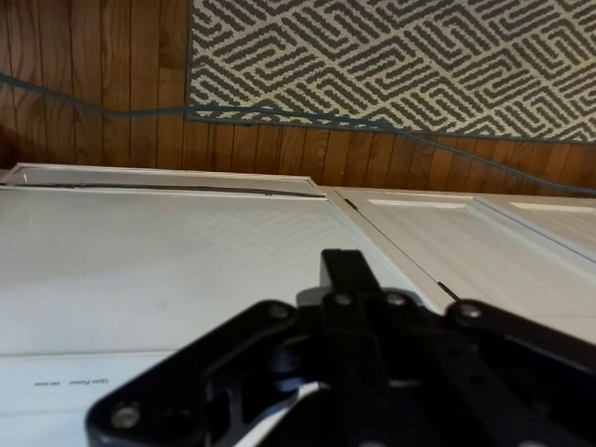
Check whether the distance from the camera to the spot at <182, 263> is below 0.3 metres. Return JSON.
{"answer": false}
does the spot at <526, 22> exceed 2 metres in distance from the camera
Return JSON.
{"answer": false}
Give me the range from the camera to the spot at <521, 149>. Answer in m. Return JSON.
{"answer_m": 1.183}
